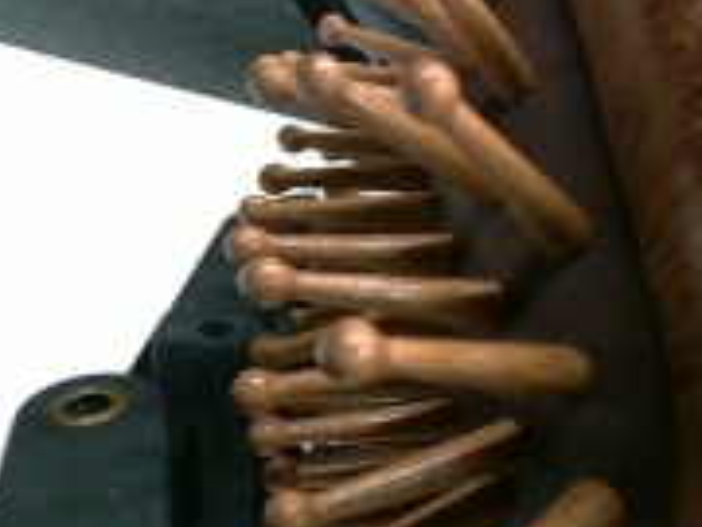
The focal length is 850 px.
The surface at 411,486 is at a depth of 7.5 centimeters.
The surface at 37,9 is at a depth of 124.3 centimeters.
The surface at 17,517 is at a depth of 6.8 centimeters.
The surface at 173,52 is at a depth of 133.4 centimeters.
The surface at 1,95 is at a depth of 31.5 centimeters.
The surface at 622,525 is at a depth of 6.3 centimeters.
